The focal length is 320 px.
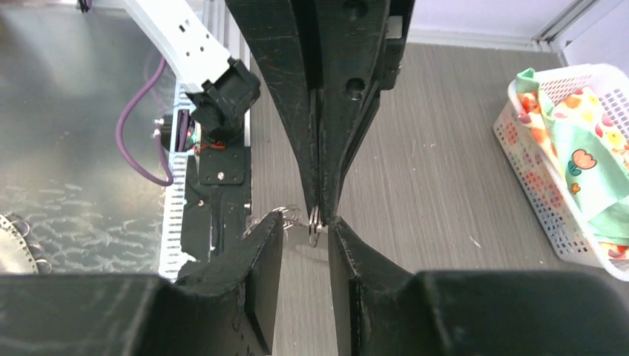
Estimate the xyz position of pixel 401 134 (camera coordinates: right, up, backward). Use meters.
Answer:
(0.169, 0.088, -0.593)

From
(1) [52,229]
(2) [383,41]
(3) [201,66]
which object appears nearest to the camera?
(2) [383,41]

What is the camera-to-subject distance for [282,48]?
4.57 inches

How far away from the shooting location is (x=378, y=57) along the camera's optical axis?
0.395 ft

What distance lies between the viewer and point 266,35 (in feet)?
0.369

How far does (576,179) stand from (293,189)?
1.421 feet

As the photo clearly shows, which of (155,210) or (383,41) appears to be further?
(155,210)

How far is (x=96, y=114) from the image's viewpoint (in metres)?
0.513

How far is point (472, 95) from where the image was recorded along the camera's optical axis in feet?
2.145

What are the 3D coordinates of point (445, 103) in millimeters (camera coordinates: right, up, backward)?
(268, 156, -635)

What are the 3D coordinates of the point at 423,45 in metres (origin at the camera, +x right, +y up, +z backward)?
(0.241, 0.291, -0.681)

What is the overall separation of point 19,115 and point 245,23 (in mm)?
578

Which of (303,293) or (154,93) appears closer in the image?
(303,293)

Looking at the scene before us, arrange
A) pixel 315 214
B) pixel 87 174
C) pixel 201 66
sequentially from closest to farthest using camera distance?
pixel 315 214, pixel 201 66, pixel 87 174

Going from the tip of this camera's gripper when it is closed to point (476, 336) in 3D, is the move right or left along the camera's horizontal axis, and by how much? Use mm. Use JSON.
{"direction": "right", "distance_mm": 19}

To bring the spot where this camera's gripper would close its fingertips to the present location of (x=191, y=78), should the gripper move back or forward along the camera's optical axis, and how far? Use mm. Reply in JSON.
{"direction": "forward", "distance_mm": 228}

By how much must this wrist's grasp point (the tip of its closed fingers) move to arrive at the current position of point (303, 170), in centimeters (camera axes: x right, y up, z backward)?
(-0.1, 2.3, -0.6)

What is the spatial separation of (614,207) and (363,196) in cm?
38.1

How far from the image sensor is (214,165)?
1.659 feet

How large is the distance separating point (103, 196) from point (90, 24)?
0.334 meters

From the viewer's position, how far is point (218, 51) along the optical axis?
389mm

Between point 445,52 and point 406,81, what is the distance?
131mm

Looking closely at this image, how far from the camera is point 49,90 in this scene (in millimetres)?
515

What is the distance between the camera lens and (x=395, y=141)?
58.6 centimetres

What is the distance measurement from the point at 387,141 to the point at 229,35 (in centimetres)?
36.3

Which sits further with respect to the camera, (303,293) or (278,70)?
(303,293)

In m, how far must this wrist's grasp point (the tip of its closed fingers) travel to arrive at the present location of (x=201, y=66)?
0.303
